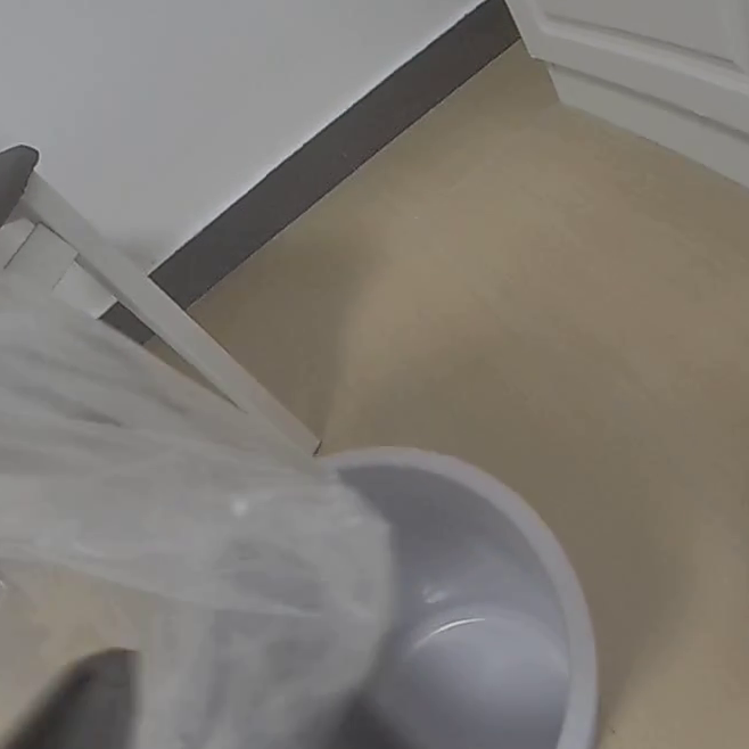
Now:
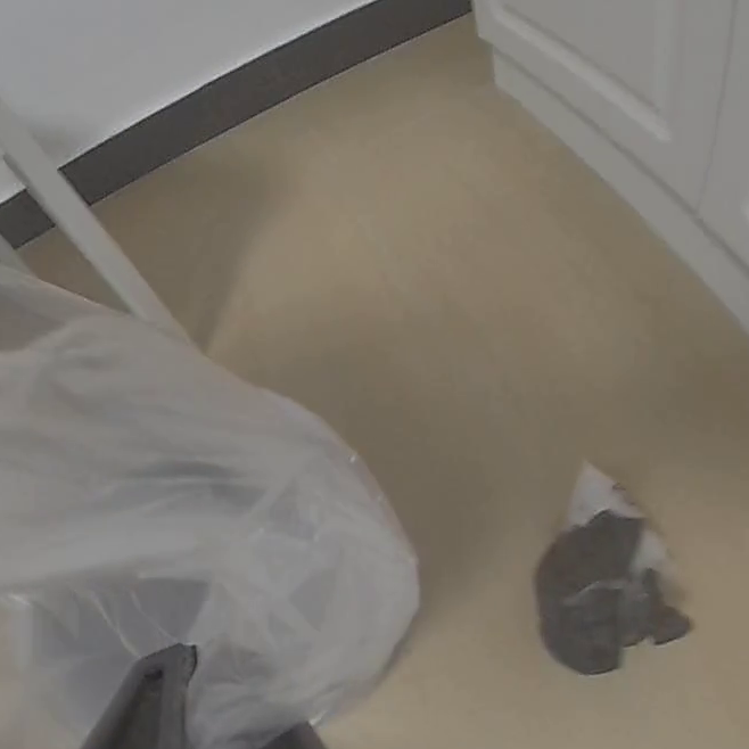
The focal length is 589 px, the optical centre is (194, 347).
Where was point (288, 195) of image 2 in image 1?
[379, 261]
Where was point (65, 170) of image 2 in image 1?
[154, 276]
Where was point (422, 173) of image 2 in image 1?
[512, 206]
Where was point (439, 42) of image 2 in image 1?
[495, 77]
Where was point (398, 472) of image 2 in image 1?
[565, 526]
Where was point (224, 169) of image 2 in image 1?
[308, 250]
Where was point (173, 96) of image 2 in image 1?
[242, 189]
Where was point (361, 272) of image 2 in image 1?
[474, 321]
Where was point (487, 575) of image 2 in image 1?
[690, 620]
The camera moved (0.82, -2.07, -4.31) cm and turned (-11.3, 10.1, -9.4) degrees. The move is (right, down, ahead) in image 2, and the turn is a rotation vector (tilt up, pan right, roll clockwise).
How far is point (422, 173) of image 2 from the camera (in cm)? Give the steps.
In image 1: (512, 206)
Lens distortion: too large to triangulate
Depth ≈ 71.4 cm
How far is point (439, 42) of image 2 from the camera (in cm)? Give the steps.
In image 1: (495, 77)
Lens distortion: too large to triangulate
Depth ≈ 84.5 cm
